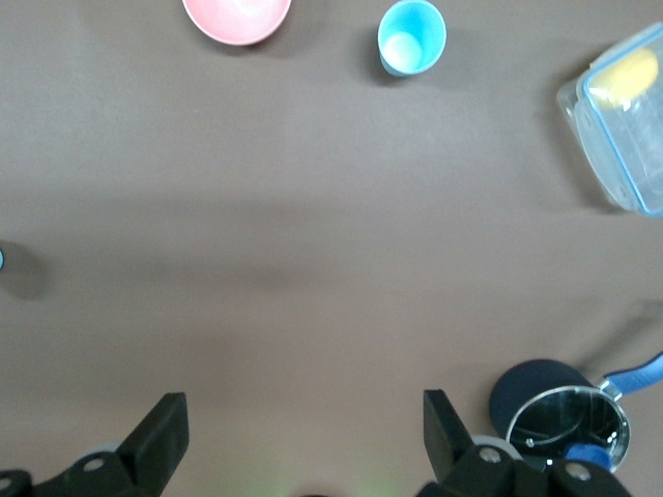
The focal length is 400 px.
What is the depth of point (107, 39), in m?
0.53
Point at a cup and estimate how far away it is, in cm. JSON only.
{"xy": [412, 28], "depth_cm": 49.5}
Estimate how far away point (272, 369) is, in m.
0.64
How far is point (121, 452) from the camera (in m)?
0.11
